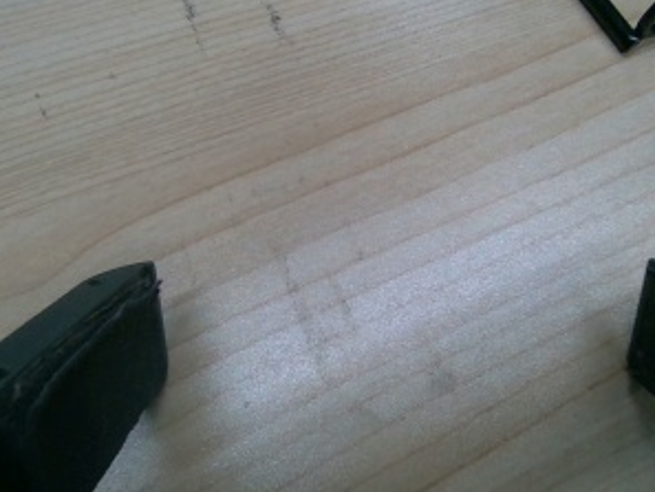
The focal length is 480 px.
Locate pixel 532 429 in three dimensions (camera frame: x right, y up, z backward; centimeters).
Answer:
(4.0, -3.6, -9.1)

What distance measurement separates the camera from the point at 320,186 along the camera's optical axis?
4.47 inches

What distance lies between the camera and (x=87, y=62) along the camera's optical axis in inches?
5.16

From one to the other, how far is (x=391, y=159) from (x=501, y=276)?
38mm

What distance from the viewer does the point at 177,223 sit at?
11.2cm

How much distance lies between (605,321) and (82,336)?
0.097 meters

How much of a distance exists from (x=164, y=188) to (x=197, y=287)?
0.027 metres

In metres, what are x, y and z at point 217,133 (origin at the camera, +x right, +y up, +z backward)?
(-0.027, 0.028, -0.121)

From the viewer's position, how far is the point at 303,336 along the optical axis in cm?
10.1

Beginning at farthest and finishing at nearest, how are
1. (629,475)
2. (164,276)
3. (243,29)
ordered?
(243,29)
(164,276)
(629,475)

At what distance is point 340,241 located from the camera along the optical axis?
108 mm

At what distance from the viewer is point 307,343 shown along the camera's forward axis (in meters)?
0.100

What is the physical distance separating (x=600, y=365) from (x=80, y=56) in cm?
14.9

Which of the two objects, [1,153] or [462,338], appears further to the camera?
[1,153]

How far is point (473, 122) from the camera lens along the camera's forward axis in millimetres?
118

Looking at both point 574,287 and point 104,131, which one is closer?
point 574,287

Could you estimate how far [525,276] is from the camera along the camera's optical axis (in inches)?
4.04

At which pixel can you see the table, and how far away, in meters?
(373, 153), 0.116 meters
